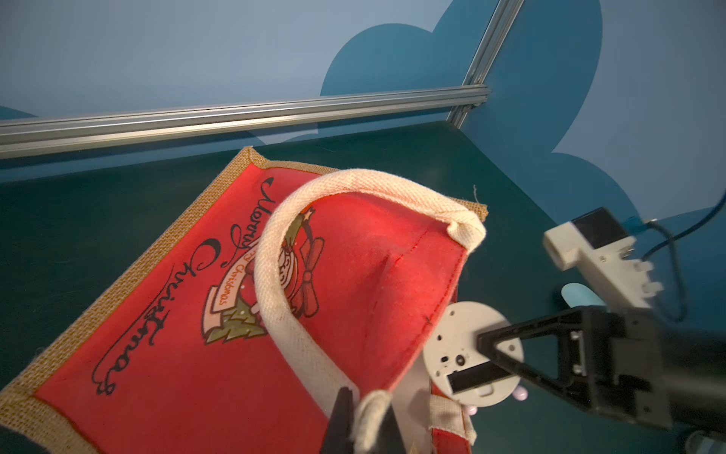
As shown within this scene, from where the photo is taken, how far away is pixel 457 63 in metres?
0.614

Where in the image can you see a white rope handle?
[371, 408]

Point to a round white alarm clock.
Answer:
(452, 330)

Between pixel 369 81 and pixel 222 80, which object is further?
pixel 369 81

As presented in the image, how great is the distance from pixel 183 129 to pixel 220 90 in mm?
91

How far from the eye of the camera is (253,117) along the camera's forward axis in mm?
441

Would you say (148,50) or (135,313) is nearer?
(135,313)

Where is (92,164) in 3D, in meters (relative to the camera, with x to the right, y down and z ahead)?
(-0.411, -0.116, 0.391)

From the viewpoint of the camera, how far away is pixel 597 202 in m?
0.510

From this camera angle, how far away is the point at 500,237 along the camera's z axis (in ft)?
1.584

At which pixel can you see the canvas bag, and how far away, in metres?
(176,314), 0.264 metres

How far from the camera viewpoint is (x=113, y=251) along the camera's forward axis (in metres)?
0.331

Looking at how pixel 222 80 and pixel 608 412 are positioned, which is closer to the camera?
pixel 608 412

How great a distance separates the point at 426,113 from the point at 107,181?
2.180ft

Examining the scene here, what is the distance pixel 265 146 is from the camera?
0.495m

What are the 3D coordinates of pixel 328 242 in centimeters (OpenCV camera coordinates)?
(-2.0, -0.1, 16.9)

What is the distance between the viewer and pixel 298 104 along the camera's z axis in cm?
46.9

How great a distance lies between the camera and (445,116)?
0.700 meters

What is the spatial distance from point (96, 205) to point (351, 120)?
46.1cm

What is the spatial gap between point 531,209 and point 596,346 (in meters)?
0.456
